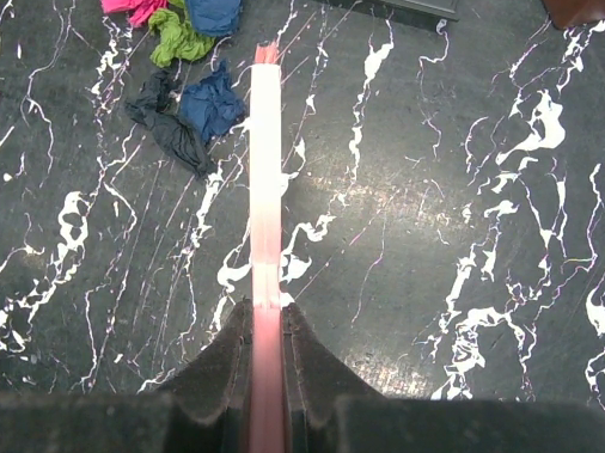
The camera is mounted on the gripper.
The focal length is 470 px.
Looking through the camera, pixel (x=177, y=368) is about 345 mm away.
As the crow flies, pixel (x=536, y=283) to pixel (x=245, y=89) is 248 mm.
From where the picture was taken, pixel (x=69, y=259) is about 347 mm away.
